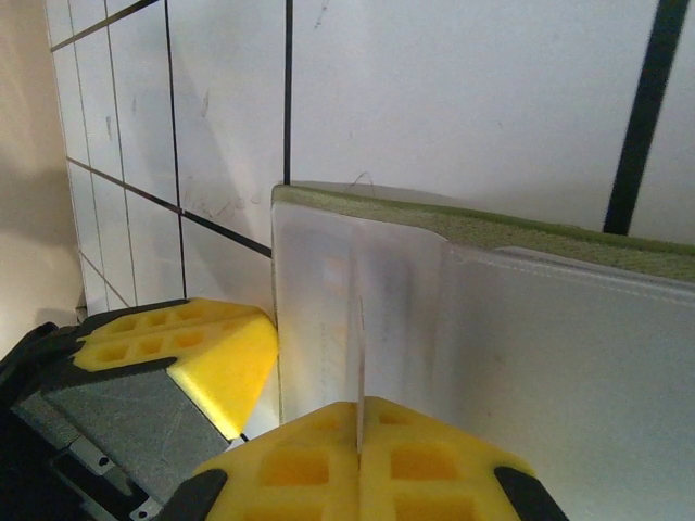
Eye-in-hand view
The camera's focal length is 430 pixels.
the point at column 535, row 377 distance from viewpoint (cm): 7.5
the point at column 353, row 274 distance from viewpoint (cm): 11.5
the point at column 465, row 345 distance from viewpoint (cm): 8.6
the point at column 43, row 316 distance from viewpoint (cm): 53.5
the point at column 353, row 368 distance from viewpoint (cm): 11.6
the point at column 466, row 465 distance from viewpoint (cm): 6.3
